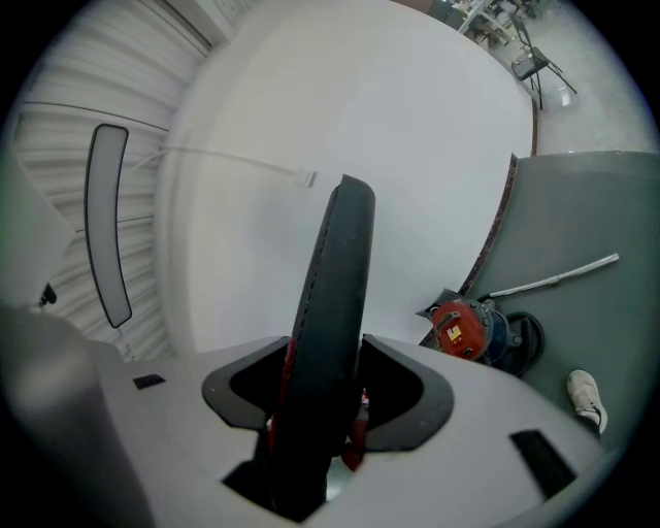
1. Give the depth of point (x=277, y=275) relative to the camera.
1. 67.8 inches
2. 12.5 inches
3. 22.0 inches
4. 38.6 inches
4.
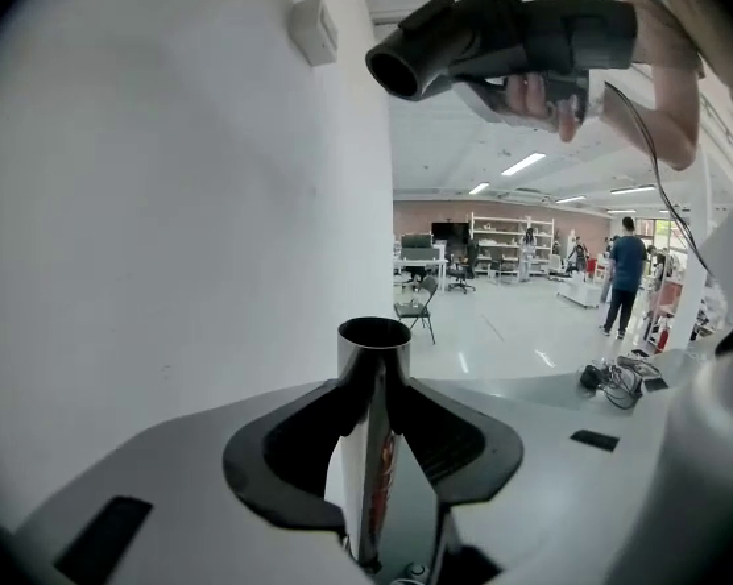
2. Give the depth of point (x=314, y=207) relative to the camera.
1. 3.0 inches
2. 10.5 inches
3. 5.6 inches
2.
